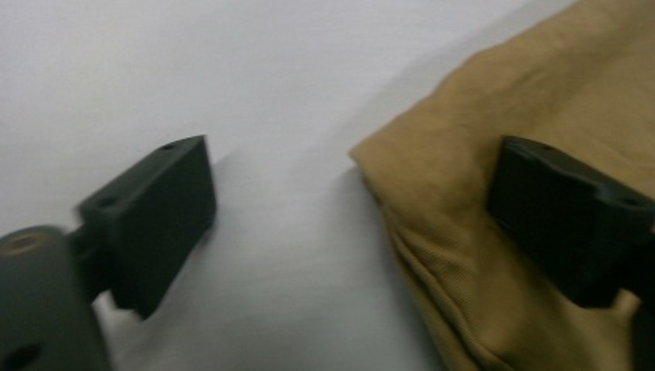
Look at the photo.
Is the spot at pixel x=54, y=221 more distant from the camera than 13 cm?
Nope

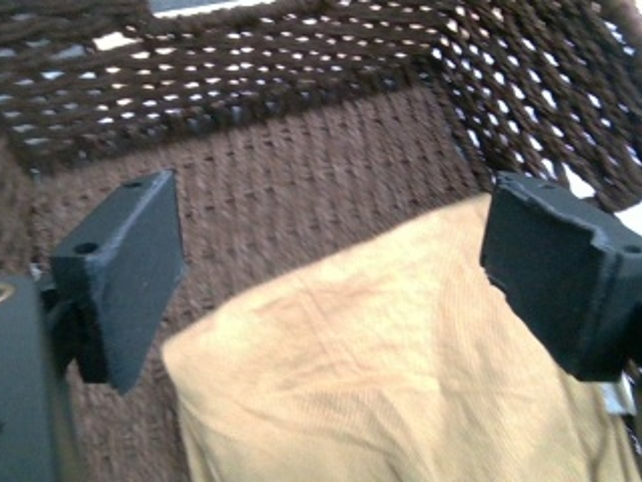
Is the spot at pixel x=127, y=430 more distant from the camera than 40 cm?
Nope

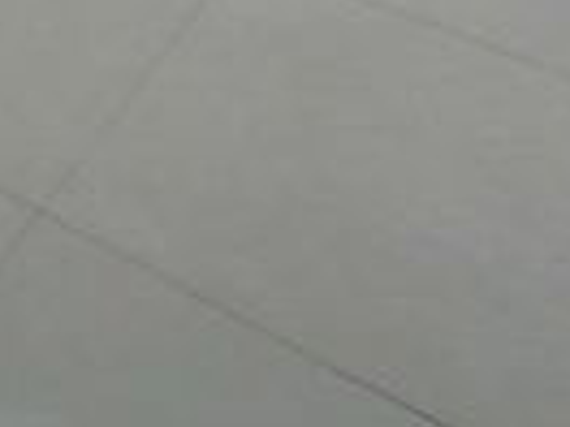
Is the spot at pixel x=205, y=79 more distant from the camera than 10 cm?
Yep

